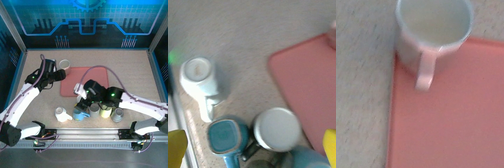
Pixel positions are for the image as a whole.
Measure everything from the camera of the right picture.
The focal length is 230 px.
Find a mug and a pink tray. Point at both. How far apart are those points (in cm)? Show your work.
Mug: pixel (435, 22), depth ≈ 26.2 cm
Pink tray: pixel (500, 138), depth ≈ 34.4 cm
Difference across the image ≈ 17.0 cm
Depth difference = 34.4 − 26.2 = 8.2 cm
Straight-line distance = √(difference across the image² + depth difference²) = √(17.0² + 8.2²) = 18.9 cm
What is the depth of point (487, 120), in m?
0.345
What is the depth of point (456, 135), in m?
0.327
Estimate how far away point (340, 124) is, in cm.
29.2
